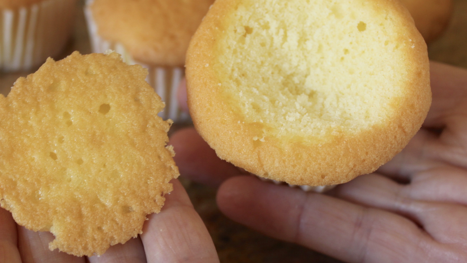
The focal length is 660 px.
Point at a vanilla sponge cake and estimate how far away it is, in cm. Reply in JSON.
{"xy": [307, 74], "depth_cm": 17.8}
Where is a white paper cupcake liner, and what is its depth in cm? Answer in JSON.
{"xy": [3, 31], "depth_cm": 24.4}
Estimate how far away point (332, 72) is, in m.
0.176
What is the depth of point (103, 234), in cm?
17.2
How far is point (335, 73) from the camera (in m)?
0.176
